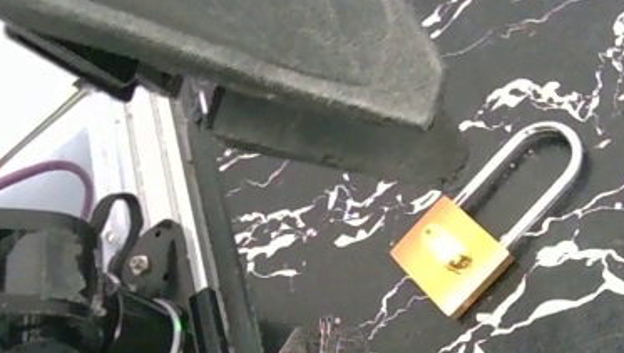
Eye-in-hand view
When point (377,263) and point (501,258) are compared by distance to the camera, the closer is point (501,258).
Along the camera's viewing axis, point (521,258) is 37 cm out.
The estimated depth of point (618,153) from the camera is 36 cm.
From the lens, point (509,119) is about 41 cm away.
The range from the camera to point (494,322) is 36 cm.
